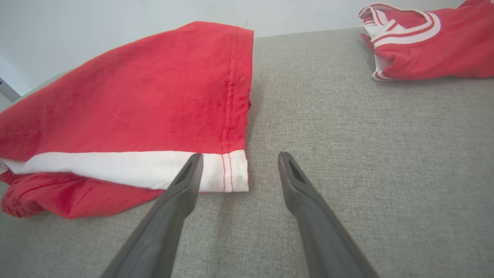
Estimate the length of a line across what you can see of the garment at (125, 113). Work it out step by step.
Physical size ≈ 14.5 cm
Opposite edges: (115, 49), (141, 202)
Apparent size = √((141 − 115)² + (202 − 49)²) = 155 px
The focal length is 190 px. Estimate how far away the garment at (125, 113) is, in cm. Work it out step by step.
Depth = focal length × physical size / apparent size = 190 × 14.5 / 155 = 17.8 cm
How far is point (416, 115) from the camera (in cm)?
15.7
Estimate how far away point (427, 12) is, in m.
0.220
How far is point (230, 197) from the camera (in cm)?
14.2
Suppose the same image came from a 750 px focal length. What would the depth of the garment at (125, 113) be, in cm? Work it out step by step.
Depth = focal length × physical size / apparent size = 750 × 14.5 / 155 = 70.2 cm
